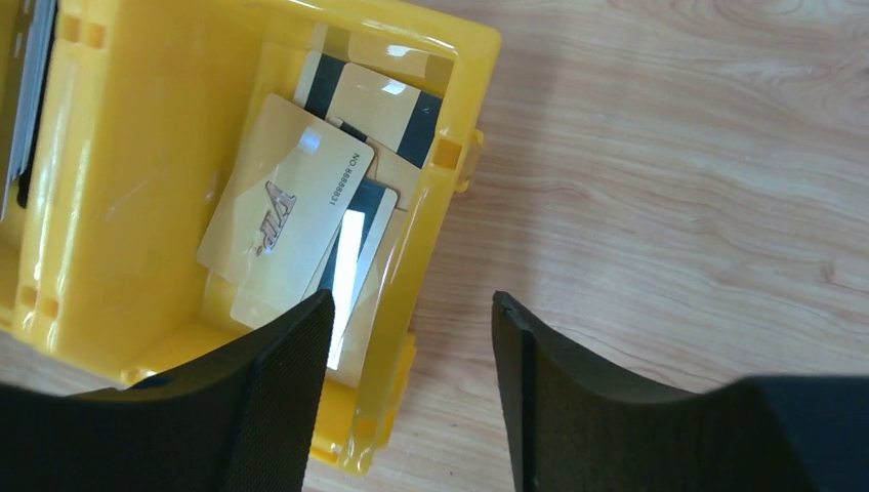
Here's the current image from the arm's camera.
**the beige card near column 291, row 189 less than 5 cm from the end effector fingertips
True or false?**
False.

